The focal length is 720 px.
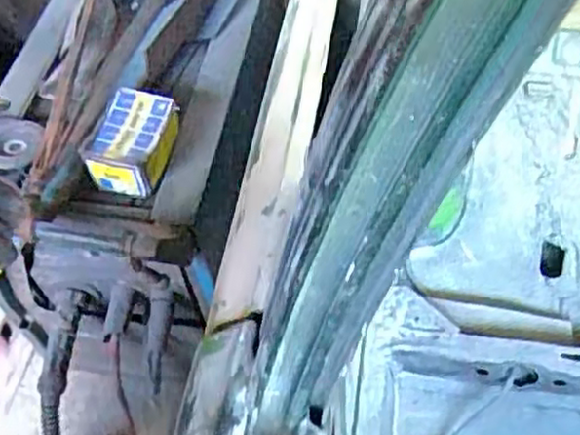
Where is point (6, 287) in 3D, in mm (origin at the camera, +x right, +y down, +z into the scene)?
(-448, 109, 1184)

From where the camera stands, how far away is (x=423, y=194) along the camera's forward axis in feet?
0.930

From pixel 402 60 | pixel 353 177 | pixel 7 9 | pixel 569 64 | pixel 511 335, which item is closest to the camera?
pixel 402 60

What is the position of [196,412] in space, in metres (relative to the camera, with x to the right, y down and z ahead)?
(-0.051, 0.108, 0.409)

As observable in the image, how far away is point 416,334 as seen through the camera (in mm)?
1045

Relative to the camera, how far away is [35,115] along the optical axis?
1.026 m

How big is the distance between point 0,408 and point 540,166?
1119 millimetres

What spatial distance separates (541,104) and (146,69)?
653 mm

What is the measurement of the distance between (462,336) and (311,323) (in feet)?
2.510

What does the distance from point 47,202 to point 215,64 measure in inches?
12.84

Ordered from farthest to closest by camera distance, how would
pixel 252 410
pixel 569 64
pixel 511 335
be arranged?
pixel 569 64, pixel 511 335, pixel 252 410

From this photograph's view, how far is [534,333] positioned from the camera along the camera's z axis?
3.439ft

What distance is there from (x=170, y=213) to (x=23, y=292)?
39.6cm

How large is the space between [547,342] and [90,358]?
80.3cm

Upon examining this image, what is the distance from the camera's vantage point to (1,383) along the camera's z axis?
57.95 inches

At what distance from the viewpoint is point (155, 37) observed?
103.9 cm

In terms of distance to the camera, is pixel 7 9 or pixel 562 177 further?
pixel 7 9

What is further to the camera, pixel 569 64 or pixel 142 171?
pixel 569 64

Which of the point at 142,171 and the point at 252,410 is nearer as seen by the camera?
the point at 252,410

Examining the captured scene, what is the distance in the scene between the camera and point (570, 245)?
3.807 feet

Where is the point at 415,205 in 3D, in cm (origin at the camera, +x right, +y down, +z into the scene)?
(5.1, -0.5, 28.8)

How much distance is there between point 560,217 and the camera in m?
1.187

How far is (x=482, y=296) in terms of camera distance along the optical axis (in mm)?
1128
